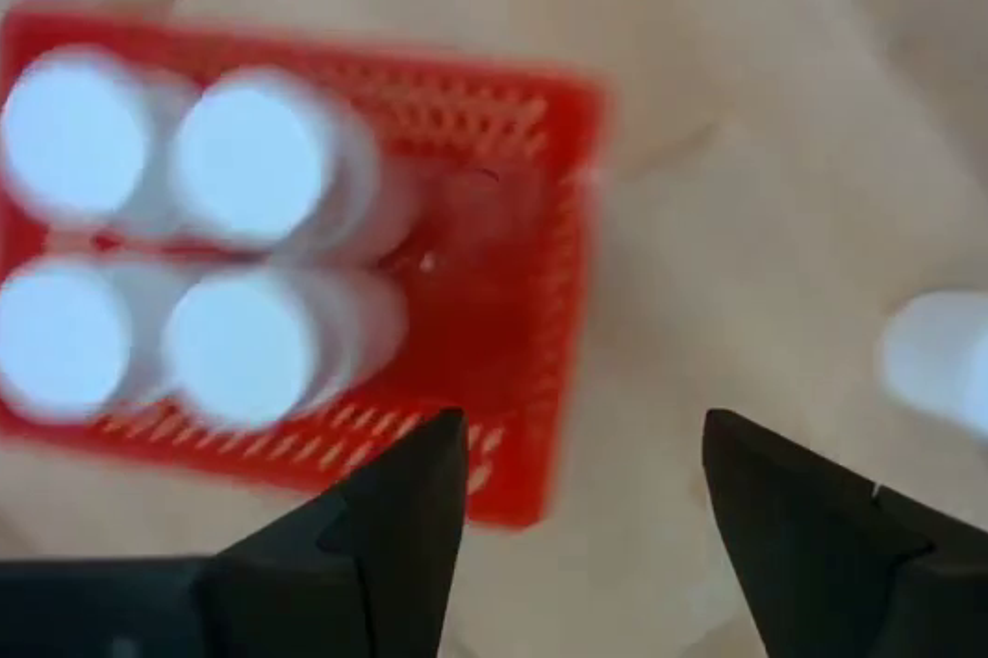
closer to TCP (the round cap near [56, 321]/the red basket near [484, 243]) - the red basket
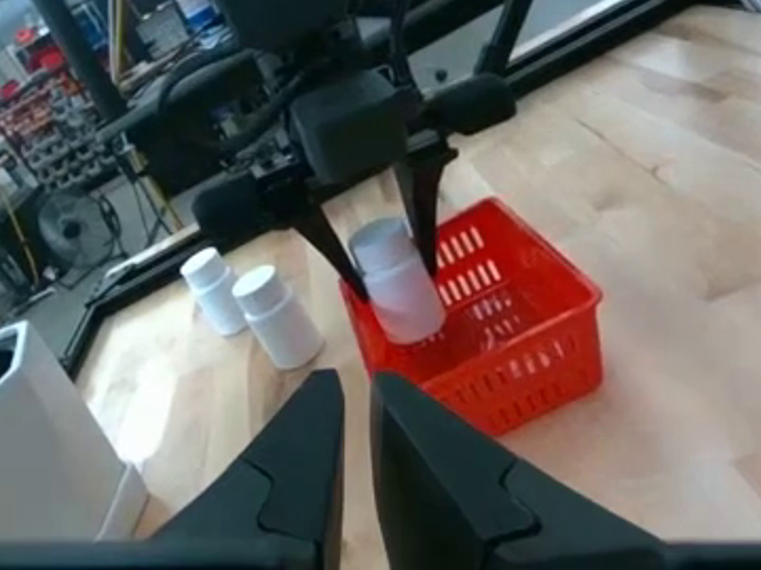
closer to TCP (the red basket near [506, 366]/the round cap near [379, 243]) - the red basket
